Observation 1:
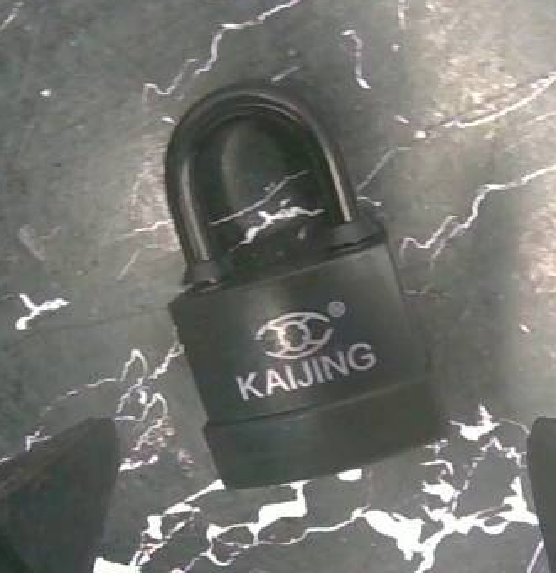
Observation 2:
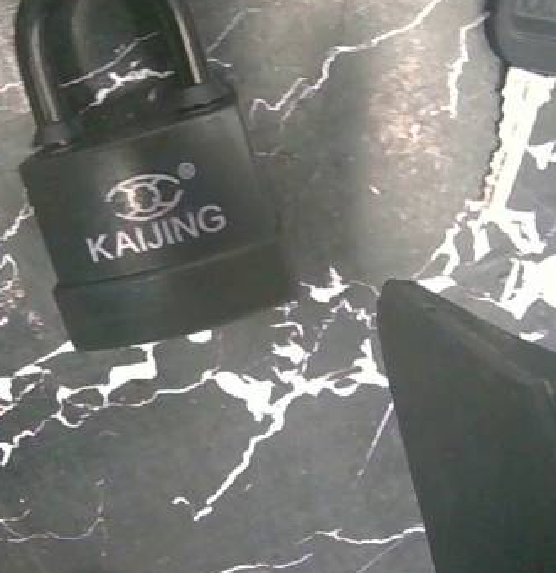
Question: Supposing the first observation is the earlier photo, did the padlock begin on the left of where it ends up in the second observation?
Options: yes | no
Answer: no

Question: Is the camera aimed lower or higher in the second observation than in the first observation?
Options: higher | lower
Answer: lower

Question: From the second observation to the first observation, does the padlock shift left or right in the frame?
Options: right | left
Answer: right

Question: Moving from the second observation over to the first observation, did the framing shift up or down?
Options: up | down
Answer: up

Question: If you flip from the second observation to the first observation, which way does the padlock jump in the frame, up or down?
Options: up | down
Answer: down

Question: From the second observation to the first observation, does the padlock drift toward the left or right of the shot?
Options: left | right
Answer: right

